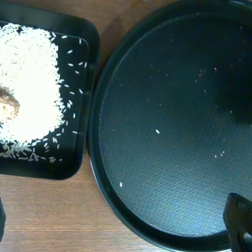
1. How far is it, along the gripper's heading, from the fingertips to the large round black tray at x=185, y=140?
around 8.6 in
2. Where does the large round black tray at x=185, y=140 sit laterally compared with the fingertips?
right by 4.0 in
